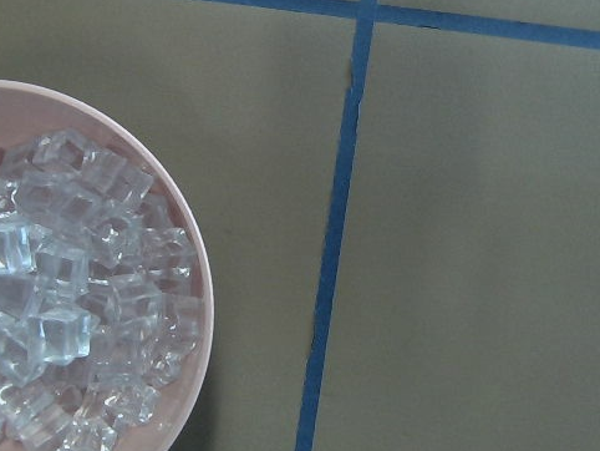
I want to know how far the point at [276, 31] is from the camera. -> 13.5in.
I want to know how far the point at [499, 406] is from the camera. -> 13.6in.
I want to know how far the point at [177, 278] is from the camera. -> 11.4in.
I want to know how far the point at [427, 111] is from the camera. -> 13.5in.
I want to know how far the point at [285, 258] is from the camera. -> 13.5in.
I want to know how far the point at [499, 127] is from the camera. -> 13.6in.
